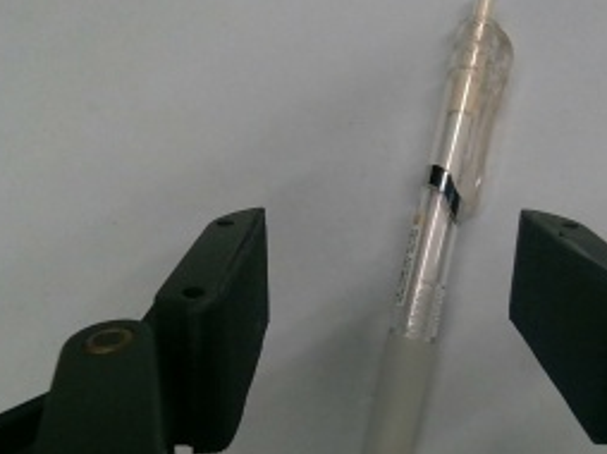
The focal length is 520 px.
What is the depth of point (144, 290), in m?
0.136
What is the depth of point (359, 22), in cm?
14.8
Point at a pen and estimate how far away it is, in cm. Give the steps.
Pixel: (483, 51)
Endpoints: (404, 256), (448, 266)
Size in the image = sqrt((448 - 404)^2 + (266 - 256)^2) = 45 px
True size ≈ 1.1 cm
Distance = focal length * true size / size in the image = 520 * 1.1 / 45 = 12.7 cm
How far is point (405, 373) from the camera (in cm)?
12.4
